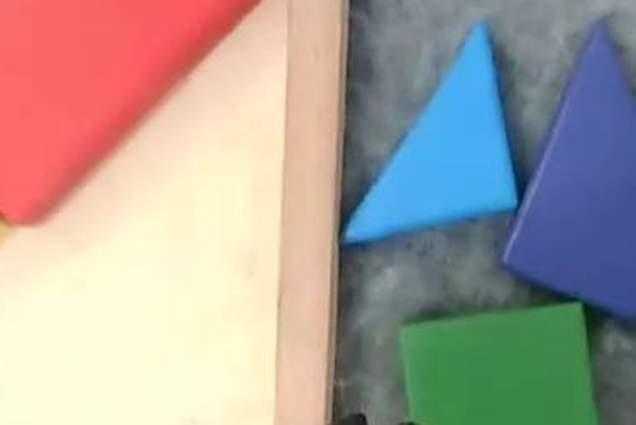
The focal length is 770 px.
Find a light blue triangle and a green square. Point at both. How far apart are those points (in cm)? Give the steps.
Light blue triangle: at (445, 153), depth ≈ 14.0 cm
Green square: at (504, 390), depth ≈ 14.2 cm
Difference across the image ≈ 4.5 cm
Depth difference = 14.2 − 14.0 = 0.2 cm
Total distance = √(difference across the image² + depth difference²) = √(4.5² + 0.2²) = 4.5 cm
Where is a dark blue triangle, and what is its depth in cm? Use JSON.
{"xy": [609, 207], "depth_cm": 14.0}
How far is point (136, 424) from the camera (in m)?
0.149
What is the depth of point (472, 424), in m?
0.143
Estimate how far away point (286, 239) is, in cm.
13.9
